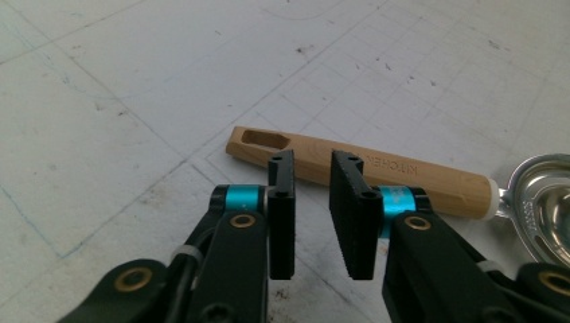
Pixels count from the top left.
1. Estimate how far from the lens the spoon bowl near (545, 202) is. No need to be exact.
Somewhere near 14 centimeters.
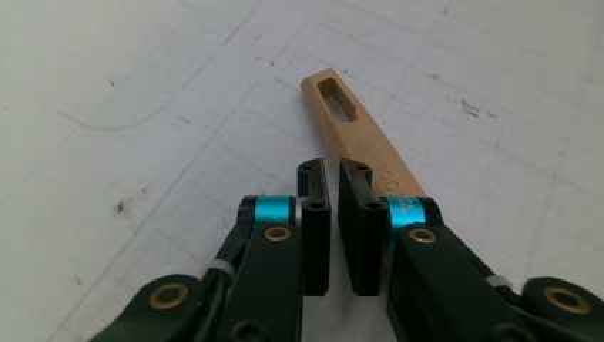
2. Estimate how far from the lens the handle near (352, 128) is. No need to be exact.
Somewhere near 10 centimeters.
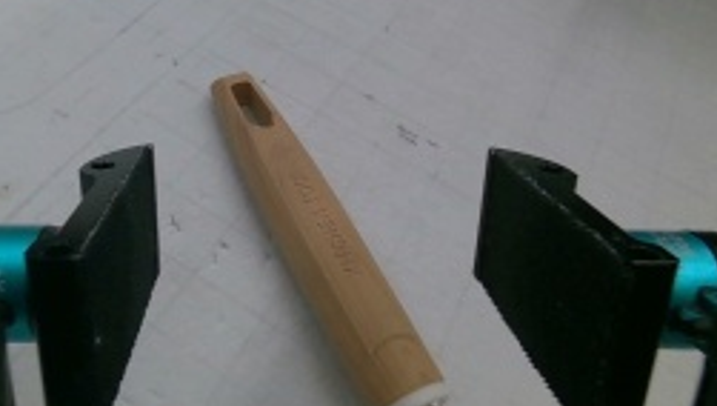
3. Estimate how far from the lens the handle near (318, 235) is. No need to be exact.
Somewhere near 18 centimeters.
